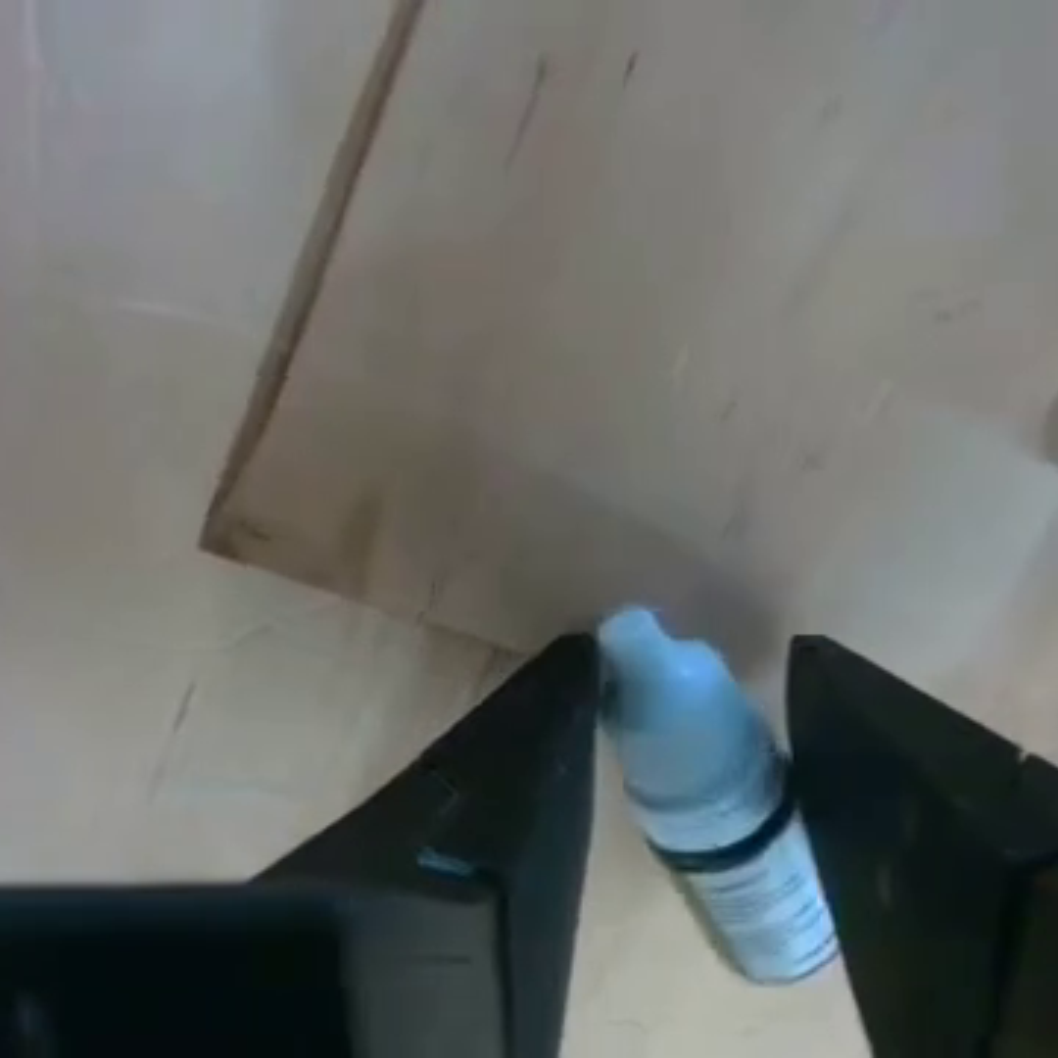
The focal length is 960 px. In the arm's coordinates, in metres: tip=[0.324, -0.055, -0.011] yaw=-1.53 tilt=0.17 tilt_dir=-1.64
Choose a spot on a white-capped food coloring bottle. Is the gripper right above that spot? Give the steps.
White-capped food coloring bottle: at (712, 792)
Where the gripper would land: (713, 690)
Gap right in the picture ≈ -0.003 m
Gap up in the picture ≈ -0.005 m
Picture right, in the arm's axes = (cos(yaw), sin(yaw)) = (cos(-1.53), sin(-1.53)) = (0.041, -0.999)
Picture up, in the arm's axes = (-sin(yaw), cos(yaw)) = (0.999, 0.041)
Move = gap right × picture right + gap up × picture up = -0.003 × (0.041, -0.999) + (-0.005) × (0.999, 0.041) = (-0.005, 0.003) m
New position = tip + move = (0.324, -0.055) + (-0.005, 0.003) = (0.319, -0.052) m
Length of the move = √((-0.005)² + 0.003²) = 0.006 m
Lined up (within 0.02 m)? 0.006 < 0.02, so yes
